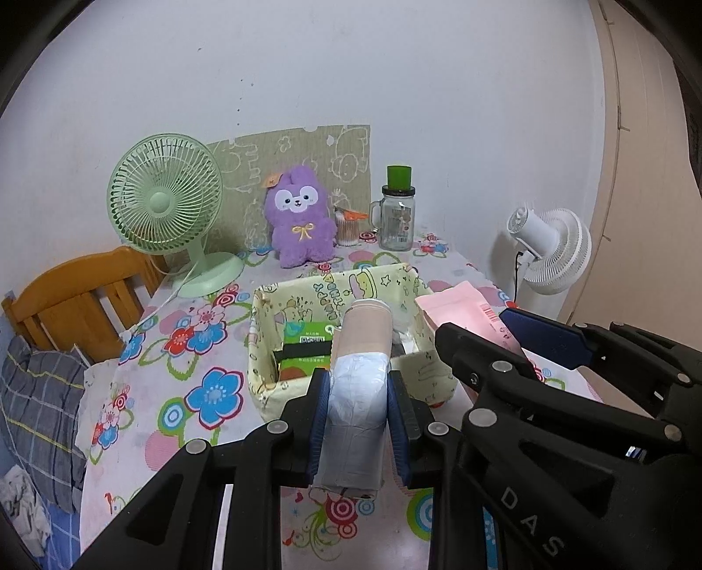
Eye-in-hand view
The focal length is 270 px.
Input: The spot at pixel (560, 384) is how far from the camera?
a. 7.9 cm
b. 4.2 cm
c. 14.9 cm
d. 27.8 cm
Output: d
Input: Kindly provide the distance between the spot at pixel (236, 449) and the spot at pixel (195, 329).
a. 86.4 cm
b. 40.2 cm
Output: b
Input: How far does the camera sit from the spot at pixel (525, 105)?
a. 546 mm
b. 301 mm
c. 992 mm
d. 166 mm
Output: a
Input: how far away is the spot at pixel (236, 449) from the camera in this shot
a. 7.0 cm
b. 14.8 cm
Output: a
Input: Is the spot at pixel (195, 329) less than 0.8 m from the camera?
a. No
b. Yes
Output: b
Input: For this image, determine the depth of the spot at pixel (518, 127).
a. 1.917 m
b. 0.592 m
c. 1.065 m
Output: b
